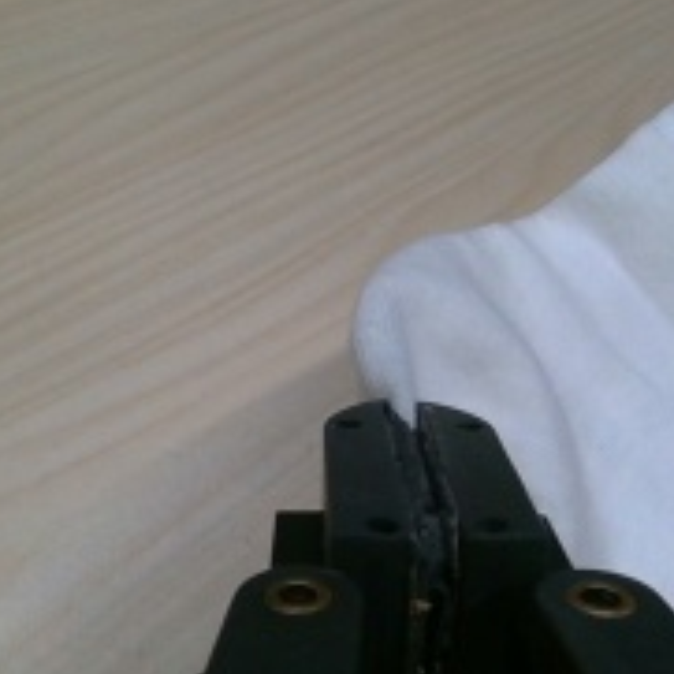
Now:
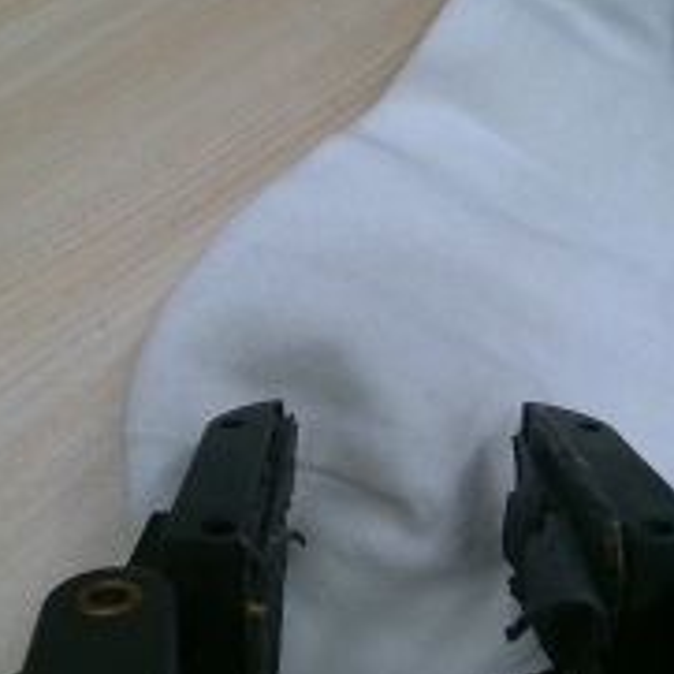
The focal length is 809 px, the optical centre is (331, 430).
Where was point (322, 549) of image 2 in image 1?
out of view
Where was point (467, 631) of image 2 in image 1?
out of view
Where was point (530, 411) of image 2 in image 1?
on the gripper
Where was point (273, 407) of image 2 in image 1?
on the gripper
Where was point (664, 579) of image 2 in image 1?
on the gripper
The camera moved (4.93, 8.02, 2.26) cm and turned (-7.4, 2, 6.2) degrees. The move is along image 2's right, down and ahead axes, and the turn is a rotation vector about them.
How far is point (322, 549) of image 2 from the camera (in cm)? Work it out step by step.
In image 1: out of view, so can't triangulate
Depth ≈ 9.4 cm
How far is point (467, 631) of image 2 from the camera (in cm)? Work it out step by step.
In image 1: out of view, so can't triangulate
Depth ≈ 9.2 cm
